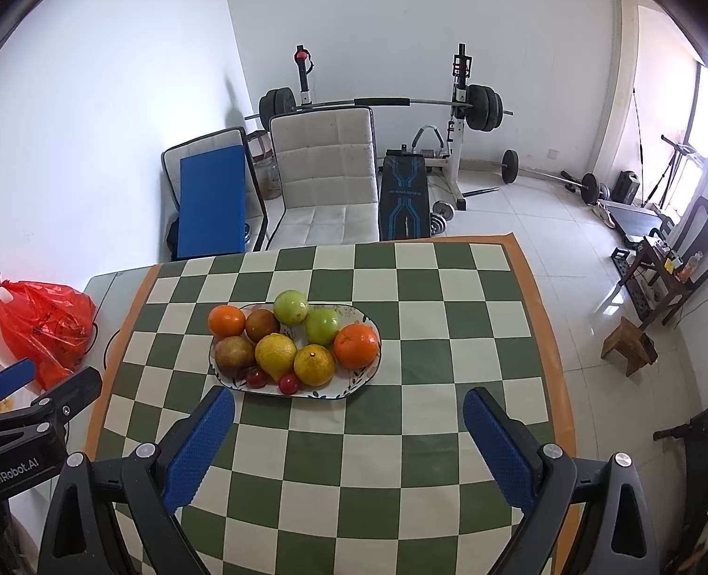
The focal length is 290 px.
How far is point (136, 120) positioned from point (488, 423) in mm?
1318

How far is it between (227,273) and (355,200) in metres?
0.728

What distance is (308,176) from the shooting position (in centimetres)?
109.9

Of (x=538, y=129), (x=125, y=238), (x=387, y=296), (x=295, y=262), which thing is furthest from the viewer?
(x=538, y=129)

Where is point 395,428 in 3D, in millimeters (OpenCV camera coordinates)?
(58, 189, 355)

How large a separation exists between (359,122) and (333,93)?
1.105 m

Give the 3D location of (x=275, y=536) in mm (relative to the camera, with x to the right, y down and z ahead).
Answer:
(-102, 323, 262)

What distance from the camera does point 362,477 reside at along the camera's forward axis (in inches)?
12.40

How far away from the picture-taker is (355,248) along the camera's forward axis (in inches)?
22.60

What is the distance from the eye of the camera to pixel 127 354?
453 millimetres

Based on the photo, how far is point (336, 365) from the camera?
16.37 inches

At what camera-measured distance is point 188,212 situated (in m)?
0.975

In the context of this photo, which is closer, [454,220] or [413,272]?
[413,272]

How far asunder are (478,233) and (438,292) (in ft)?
4.418

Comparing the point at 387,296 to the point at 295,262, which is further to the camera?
the point at 295,262

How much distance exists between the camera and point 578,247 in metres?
1.549

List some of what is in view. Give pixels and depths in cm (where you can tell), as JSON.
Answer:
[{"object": "red plastic bag", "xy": [45, 324]}, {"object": "oval white plate", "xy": [364, 376], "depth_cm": 38.4}, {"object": "weight bench", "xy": [404, 196], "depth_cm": 161.9}]

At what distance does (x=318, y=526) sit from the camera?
273 mm
